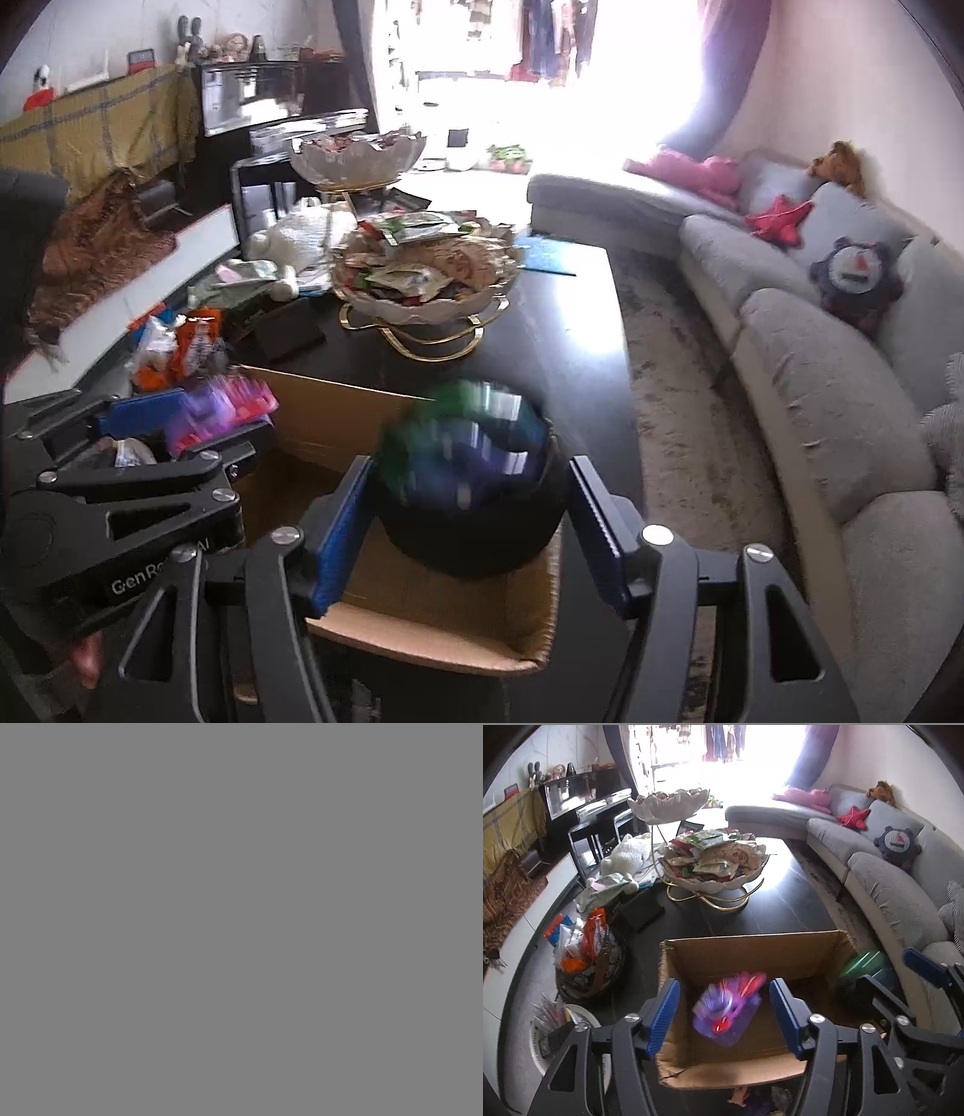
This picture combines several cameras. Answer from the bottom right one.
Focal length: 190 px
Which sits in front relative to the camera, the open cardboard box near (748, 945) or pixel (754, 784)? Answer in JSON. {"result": "open cardboard box near (748, 945)"}
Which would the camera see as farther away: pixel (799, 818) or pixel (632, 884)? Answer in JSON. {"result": "pixel (799, 818)"}
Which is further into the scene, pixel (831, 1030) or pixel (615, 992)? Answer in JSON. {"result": "pixel (615, 992)"}
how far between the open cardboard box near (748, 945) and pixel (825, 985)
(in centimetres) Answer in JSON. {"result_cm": 14.8}
